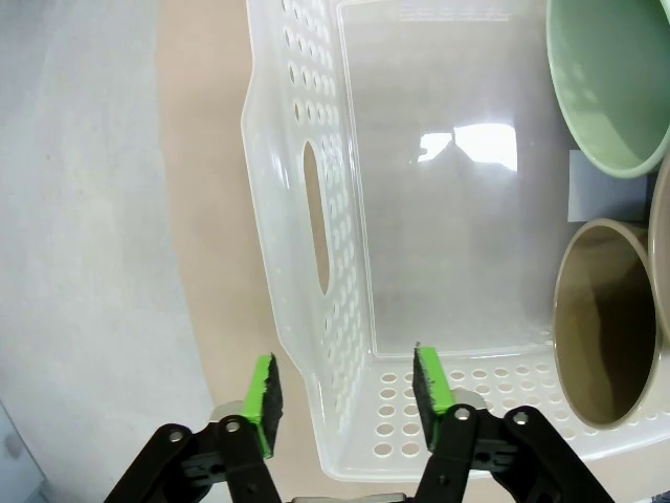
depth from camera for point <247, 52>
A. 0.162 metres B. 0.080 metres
A
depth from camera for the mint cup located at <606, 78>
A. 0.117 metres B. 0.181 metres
A
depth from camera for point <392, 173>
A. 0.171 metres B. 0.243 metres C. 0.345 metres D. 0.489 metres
A
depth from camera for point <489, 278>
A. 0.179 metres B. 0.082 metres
A
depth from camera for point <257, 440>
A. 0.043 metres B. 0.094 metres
B
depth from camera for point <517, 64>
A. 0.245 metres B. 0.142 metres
B
